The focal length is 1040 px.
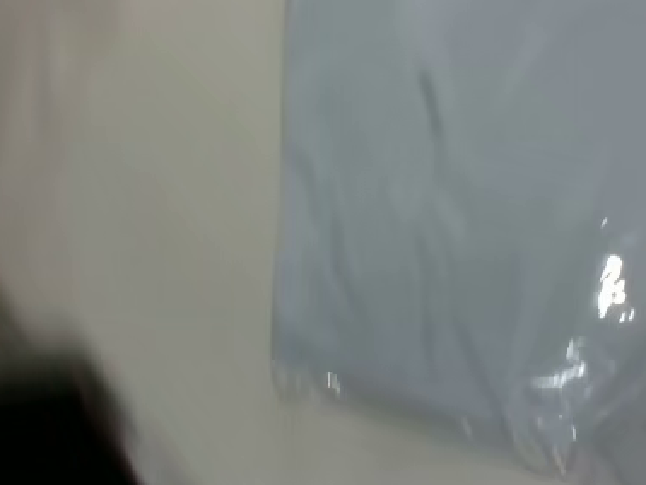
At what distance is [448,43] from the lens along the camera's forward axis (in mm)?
236

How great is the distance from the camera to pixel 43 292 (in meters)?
0.436

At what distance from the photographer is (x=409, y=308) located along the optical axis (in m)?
0.254

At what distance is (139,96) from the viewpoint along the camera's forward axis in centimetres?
35.7

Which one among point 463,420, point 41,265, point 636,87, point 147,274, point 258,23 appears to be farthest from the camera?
point 41,265

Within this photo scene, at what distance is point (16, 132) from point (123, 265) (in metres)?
0.109

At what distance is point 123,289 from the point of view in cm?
37.7

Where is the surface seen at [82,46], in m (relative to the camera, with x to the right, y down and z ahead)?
(-0.089, -0.073, 0.391)

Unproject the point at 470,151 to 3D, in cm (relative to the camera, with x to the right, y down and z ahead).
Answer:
(3.3, -2.1, 23.3)

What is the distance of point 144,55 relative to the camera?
1.156 ft

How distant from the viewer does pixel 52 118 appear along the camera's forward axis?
41.8 centimetres

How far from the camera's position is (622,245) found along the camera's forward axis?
0.201m

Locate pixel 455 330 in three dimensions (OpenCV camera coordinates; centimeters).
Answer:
(3.1, 2.1, 24.1)

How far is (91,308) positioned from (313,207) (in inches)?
5.85

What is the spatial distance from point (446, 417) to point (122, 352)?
0.170 meters

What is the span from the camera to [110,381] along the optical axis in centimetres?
39.0

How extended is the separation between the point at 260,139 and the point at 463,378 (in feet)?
0.327

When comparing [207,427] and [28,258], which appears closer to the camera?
[207,427]

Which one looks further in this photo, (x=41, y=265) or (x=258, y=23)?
(x=41, y=265)

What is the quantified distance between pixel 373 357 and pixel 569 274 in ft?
0.229

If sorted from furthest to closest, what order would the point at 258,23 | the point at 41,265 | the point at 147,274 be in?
the point at 41,265 → the point at 147,274 → the point at 258,23

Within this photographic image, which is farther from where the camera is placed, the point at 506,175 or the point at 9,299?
the point at 9,299

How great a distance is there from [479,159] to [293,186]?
0.073 metres
